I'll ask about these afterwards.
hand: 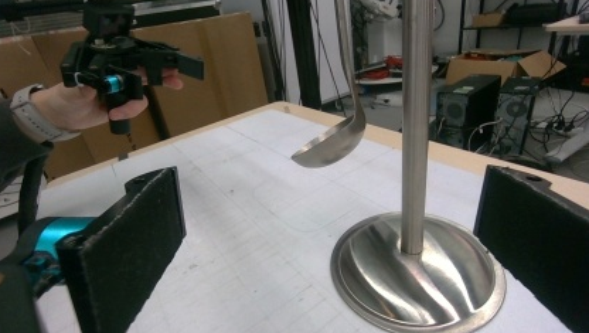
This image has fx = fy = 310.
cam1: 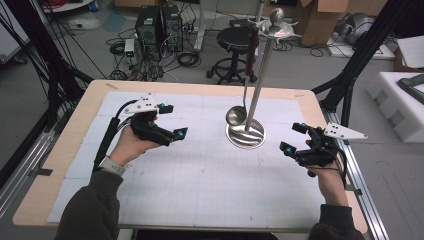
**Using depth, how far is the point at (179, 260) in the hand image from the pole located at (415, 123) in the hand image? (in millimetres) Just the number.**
278

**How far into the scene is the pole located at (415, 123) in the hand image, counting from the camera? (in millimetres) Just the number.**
212

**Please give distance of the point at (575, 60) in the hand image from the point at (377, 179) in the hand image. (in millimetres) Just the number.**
2721

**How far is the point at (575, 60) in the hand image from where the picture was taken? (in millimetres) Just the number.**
2193

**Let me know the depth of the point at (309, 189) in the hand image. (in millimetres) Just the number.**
422

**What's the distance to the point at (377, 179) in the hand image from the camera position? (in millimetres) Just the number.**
419

